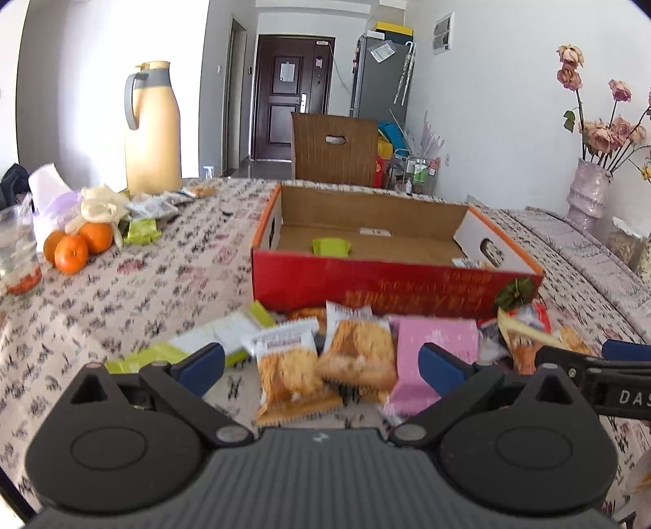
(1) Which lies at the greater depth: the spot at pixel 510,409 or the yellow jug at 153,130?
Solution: the yellow jug at 153,130
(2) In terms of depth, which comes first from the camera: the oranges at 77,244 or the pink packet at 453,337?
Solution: the pink packet
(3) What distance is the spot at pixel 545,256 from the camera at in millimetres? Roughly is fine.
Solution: 523 millimeters
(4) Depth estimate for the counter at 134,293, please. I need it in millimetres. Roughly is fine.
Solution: 299 millimeters
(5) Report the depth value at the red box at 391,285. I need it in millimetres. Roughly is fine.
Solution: 284 millimeters
